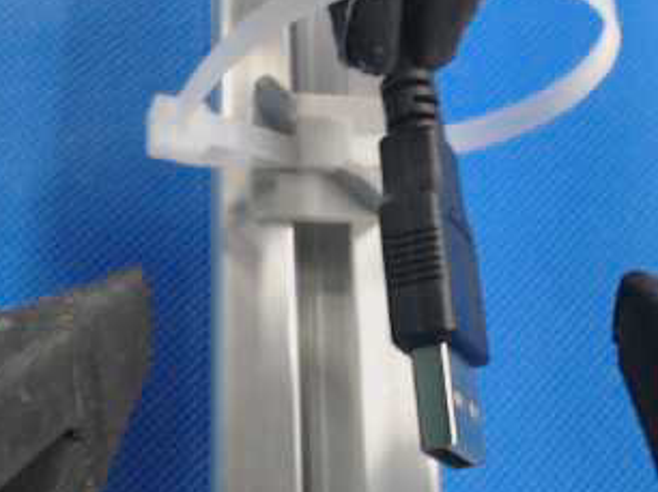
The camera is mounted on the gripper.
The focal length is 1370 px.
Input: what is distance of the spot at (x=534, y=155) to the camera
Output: Somewhere near 234 millimeters.
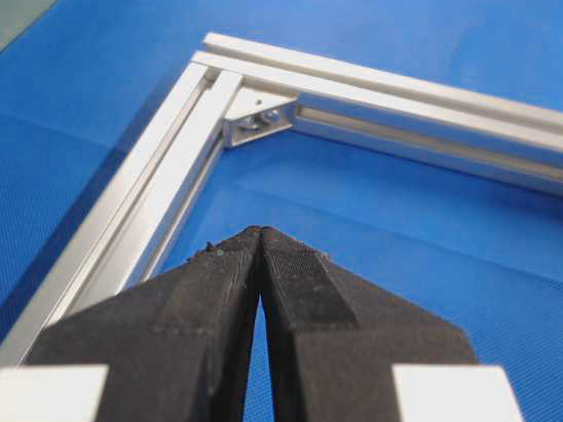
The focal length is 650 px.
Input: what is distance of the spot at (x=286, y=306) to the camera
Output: Somewhere near 91 millimeters.
